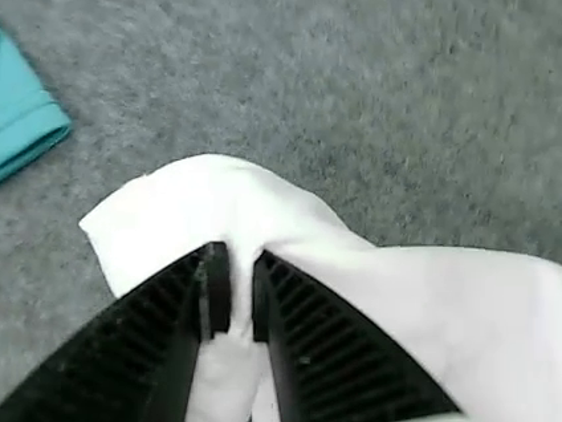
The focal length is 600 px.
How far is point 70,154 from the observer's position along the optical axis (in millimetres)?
257

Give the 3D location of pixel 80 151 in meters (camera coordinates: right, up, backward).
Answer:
(-0.087, 0.025, -0.258)

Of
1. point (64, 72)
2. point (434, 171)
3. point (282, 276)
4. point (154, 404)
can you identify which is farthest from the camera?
point (434, 171)

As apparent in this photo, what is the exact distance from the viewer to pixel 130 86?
0.863 feet

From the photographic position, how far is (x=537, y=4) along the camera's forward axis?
0.326 meters

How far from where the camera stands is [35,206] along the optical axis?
9.98 inches

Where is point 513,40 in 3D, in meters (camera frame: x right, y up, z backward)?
(0.123, 0.090, -0.320)

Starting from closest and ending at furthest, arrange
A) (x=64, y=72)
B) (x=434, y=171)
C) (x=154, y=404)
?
(x=154, y=404) → (x=64, y=72) → (x=434, y=171)

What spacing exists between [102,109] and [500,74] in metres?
0.203

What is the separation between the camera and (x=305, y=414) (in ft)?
0.294

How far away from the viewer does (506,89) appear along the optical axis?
31.8cm

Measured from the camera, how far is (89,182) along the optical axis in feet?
0.850

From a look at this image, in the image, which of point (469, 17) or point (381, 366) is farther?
point (469, 17)

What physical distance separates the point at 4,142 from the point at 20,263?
51 mm

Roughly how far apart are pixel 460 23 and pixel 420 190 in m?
0.090

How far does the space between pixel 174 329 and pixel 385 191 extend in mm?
207

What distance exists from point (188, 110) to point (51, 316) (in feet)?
0.349

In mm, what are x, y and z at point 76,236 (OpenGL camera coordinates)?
(-88, -11, -258)

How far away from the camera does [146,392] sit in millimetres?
90

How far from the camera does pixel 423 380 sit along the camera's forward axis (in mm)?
93

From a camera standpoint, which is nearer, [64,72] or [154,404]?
[154,404]

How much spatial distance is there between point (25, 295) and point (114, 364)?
178 mm

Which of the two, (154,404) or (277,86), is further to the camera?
(277,86)
